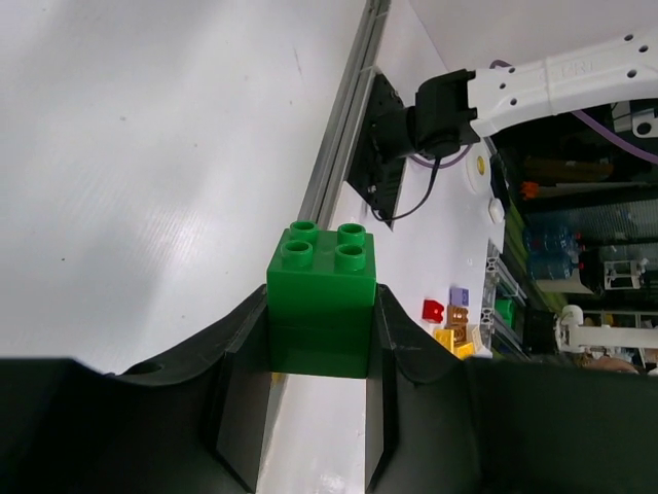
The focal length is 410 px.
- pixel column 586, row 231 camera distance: 4055 millimetres.
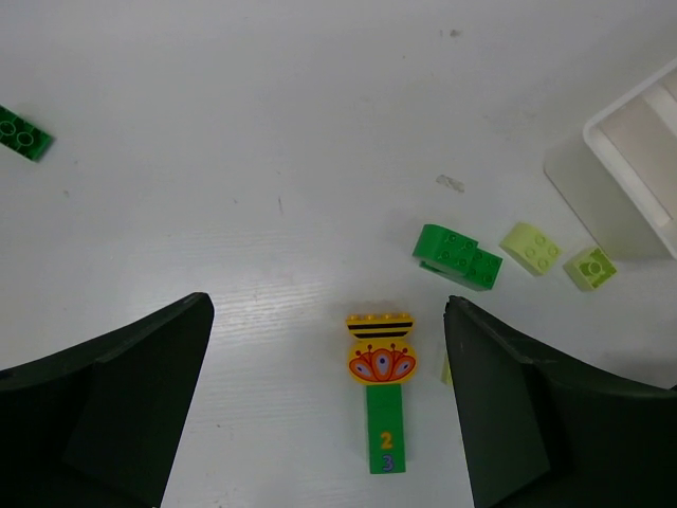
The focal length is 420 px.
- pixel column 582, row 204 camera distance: 403 millimetres.
